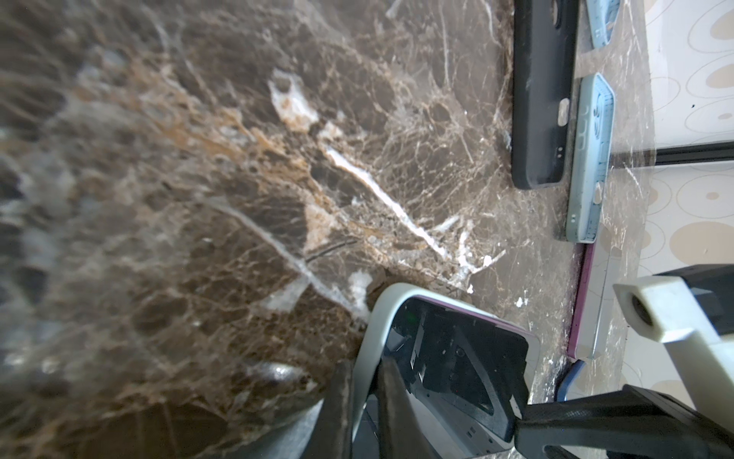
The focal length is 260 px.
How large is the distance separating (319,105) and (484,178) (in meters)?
0.108

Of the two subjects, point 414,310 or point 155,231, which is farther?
point 414,310

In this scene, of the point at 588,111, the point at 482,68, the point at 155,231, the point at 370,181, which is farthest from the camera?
the point at 588,111

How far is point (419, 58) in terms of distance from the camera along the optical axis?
11.0cm

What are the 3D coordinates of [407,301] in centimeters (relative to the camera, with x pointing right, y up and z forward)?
(1.8, -2.8, 10.7)

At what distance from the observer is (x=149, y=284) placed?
0.202ft

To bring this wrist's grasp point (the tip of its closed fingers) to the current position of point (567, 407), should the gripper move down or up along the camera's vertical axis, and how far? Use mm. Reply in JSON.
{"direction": "down", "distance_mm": 56}

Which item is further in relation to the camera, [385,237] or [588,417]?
[588,417]

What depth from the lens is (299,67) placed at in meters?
0.079

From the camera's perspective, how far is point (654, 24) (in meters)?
0.445

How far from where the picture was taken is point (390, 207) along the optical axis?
0.107 meters

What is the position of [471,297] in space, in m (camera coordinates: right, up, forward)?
(0.064, -0.038, 0.152)

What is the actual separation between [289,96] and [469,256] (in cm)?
12.0

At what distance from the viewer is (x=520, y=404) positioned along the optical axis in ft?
0.556

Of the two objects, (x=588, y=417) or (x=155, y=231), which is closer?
(x=155, y=231)

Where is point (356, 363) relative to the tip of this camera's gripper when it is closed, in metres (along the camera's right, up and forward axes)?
(-0.002, 0.002, 0.005)

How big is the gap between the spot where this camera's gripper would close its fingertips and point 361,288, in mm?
30

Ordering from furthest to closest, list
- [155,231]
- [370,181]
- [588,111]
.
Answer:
[588,111]
[370,181]
[155,231]

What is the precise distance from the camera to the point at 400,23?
10.2 centimetres

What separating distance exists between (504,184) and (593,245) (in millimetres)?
209

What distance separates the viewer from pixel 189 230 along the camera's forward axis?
0.066 m

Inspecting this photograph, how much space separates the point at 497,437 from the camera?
0.160 meters

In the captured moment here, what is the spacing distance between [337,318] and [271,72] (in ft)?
0.256

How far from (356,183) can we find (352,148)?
0.012m

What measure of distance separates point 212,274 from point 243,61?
5.5 centimetres

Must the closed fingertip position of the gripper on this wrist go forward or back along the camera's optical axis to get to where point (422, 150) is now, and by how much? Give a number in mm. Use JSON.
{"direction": "forward", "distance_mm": 22}

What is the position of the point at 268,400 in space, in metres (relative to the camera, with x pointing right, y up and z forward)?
(-0.030, -0.051, 0.082)
